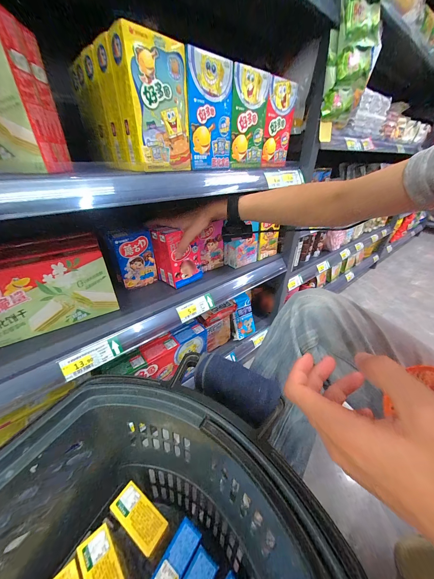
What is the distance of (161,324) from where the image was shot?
0.453 meters

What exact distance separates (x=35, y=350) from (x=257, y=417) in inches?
15.37

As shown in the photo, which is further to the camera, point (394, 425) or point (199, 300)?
point (199, 300)

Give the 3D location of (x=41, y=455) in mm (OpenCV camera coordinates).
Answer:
(-217, 205, 263)

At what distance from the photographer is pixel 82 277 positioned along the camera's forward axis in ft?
1.296

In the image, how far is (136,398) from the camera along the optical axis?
1.046 feet

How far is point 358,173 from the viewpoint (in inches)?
52.70

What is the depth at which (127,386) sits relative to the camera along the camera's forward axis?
31.8cm

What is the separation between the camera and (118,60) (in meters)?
0.272

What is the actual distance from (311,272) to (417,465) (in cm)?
83.6

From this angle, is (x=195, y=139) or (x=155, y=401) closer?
(x=155, y=401)

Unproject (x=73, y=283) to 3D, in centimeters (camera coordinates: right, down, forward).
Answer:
(-26.4, -1.1, 39.0)

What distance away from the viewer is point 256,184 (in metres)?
0.458

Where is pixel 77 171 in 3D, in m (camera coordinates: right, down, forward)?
(-0.179, -0.151, 0.271)

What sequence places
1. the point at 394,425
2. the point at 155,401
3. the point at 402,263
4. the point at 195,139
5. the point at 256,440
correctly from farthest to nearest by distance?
the point at 402,263, the point at 195,139, the point at 155,401, the point at 256,440, the point at 394,425

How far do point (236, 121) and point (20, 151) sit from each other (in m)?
0.336

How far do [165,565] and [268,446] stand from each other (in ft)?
0.826

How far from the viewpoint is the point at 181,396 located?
0.308 m

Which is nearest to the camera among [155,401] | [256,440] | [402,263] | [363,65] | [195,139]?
[256,440]

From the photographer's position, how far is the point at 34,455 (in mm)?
258

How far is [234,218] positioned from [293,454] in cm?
48.7

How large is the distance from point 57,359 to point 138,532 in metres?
0.292
